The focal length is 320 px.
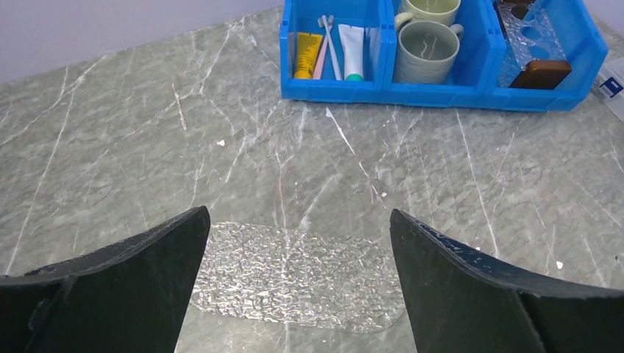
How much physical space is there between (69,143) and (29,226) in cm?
13.5

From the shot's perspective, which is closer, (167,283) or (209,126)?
(167,283)

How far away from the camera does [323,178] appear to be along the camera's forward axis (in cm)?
47.0

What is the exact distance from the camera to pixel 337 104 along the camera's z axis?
530 mm

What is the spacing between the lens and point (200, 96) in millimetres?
536

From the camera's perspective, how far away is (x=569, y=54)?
483 millimetres

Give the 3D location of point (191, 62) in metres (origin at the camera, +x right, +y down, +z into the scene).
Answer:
(-0.216, -0.210, 0.571)

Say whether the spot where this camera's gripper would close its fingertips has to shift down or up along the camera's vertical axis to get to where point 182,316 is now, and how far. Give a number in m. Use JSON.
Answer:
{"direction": "down", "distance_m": 0.036}

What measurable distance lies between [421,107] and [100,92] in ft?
1.79

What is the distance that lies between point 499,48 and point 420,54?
11.9 cm

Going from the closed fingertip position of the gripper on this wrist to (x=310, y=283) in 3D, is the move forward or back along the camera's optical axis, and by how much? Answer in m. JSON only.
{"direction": "forward", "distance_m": 0.254}

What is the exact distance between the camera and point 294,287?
15.80 inches

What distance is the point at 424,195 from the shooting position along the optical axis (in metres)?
0.46

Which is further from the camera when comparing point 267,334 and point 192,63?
point 192,63

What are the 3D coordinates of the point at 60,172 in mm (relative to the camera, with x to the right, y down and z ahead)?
(-376, -9, 471)

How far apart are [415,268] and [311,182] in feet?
1.17

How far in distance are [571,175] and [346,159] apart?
1.113ft

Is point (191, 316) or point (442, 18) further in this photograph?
point (442, 18)

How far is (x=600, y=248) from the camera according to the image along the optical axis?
1.393 ft

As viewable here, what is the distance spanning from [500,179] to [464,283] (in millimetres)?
464

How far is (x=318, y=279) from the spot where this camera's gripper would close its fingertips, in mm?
280

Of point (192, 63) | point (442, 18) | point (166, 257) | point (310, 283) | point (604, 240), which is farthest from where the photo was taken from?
point (192, 63)

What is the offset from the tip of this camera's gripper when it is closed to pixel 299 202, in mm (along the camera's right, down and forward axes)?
(-11, 17, 303)

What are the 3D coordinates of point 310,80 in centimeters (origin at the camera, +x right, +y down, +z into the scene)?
(0.0, -14.9, 48.2)

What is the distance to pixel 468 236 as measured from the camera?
43.2 centimetres

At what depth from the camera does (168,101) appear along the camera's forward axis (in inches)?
20.91

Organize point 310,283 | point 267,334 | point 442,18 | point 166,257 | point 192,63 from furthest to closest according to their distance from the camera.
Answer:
point 192,63 → point 442,18 → point 310,283 → point 267,334 → point 166,257
